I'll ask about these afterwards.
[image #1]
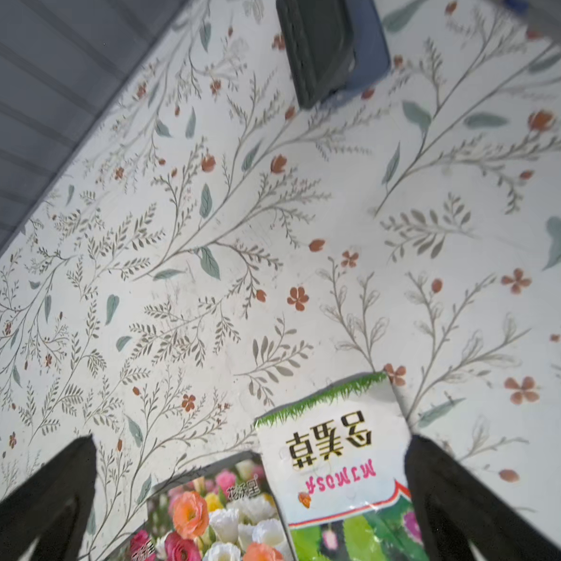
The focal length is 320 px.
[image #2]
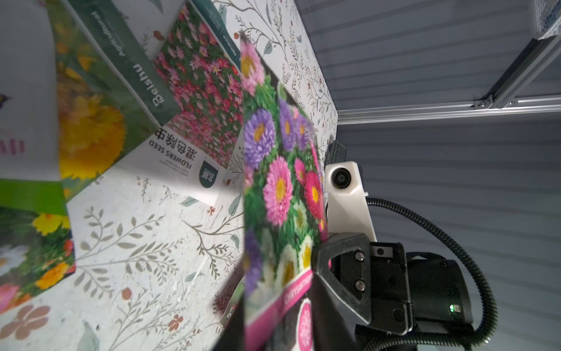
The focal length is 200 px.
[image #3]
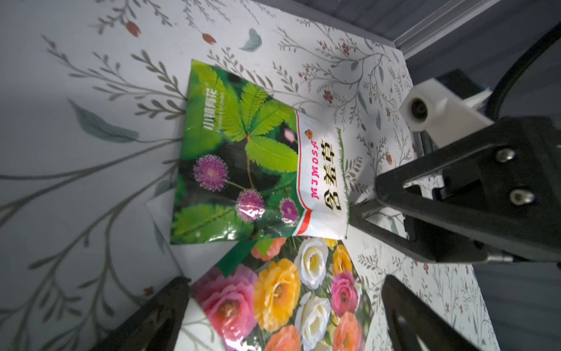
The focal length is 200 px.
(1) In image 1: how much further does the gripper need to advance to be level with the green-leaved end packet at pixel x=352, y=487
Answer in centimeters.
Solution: Approx. 6.4 cm.
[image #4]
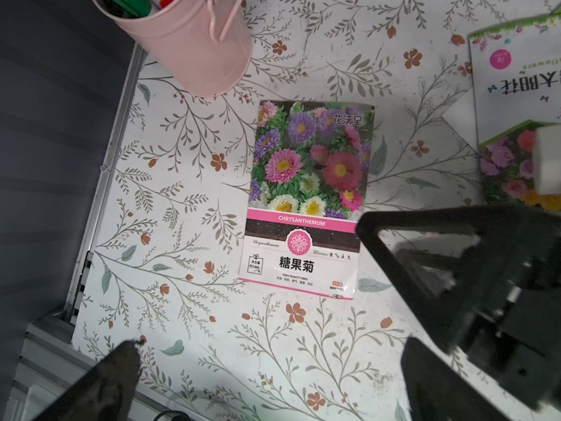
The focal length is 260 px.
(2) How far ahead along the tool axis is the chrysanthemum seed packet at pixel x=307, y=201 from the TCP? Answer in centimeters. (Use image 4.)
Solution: Approx. 17.3 cm.
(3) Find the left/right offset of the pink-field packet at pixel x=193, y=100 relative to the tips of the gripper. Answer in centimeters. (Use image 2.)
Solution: 8.3 cm to the left.
